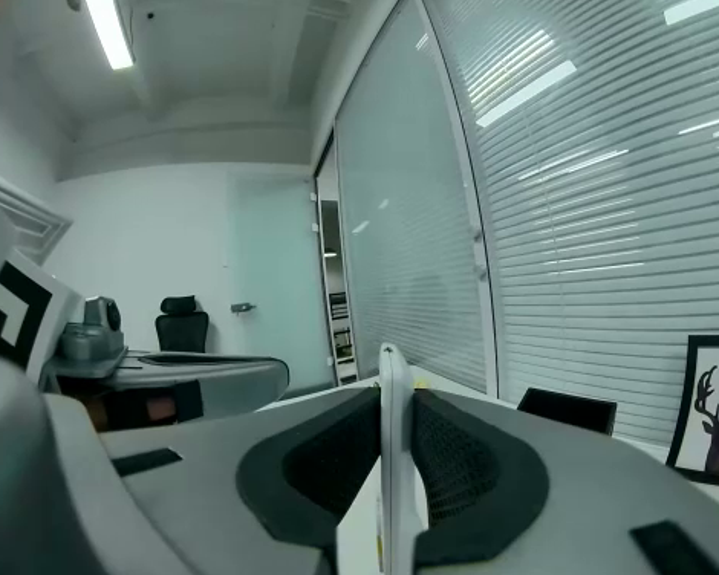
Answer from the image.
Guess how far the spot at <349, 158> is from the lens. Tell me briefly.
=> The distance between the lens and the spot at <349, 158> is 131.1 cm.
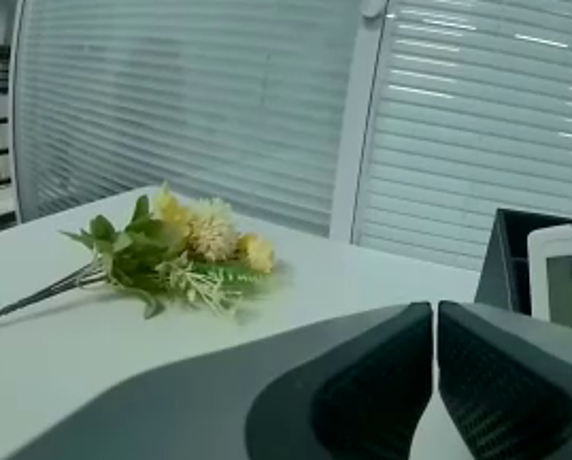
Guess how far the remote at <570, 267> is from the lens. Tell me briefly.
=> The distance between the lens and the remote at <570, 267> is 12.0 cm.
